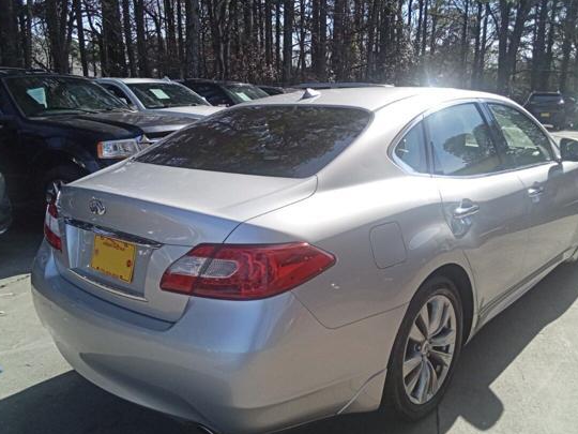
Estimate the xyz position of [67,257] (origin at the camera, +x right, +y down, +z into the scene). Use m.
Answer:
(-1.00, 0.19, 2.56)

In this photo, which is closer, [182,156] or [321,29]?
[182,156]

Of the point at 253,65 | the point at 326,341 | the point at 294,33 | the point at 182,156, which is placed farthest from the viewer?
the point at 294,33

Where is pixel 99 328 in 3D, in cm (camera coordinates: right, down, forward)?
(-77, 45, 227)

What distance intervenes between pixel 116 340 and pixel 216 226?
631mm

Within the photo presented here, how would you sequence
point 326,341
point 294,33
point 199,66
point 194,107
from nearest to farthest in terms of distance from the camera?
point 326,341 → point 194,107 → point 199,66 → point 294,33

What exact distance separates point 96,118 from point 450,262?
5.03 meters

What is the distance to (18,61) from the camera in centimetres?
1369

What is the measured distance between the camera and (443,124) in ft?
10.1

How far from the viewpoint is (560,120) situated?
25.0 m

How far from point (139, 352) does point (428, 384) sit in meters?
1.42

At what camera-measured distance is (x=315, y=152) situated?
2.61 meters

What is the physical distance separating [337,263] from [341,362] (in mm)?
390

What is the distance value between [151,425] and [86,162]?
3.67m

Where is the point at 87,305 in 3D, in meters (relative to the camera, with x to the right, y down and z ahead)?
(-0.84, 0.37, 2.35)

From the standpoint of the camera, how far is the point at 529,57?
176ft

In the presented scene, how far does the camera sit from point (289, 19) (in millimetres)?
21612

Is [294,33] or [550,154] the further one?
[294,33]

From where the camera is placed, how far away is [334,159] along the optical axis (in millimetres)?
2507

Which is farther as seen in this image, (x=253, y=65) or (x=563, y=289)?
(x=253, y=65)

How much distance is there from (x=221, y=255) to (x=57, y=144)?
14.9 ft

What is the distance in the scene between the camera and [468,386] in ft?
10.0

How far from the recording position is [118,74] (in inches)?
993
